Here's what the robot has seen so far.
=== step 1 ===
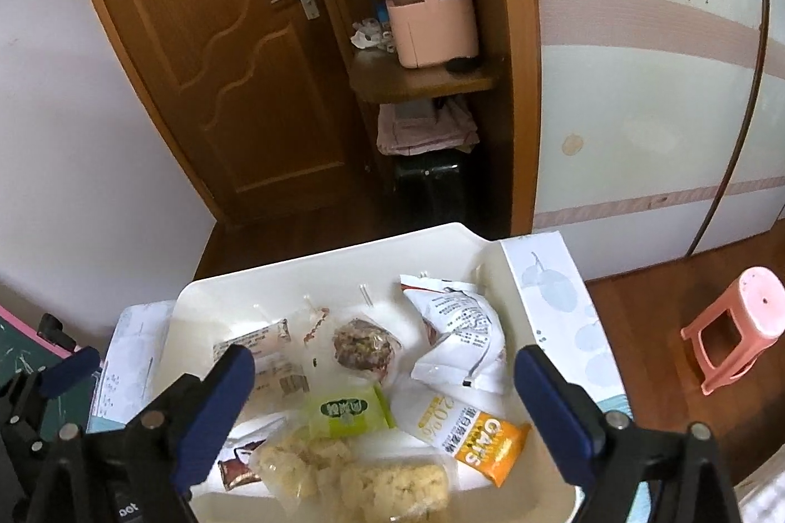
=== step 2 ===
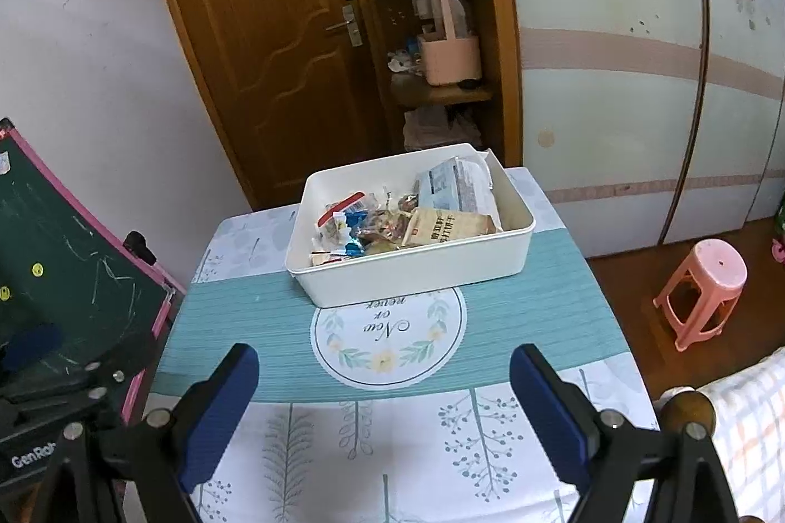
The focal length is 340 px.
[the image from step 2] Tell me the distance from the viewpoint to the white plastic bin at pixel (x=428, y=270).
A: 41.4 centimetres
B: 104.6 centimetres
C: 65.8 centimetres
A
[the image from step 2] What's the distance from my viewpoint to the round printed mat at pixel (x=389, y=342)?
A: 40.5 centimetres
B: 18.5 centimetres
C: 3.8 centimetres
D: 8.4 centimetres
A
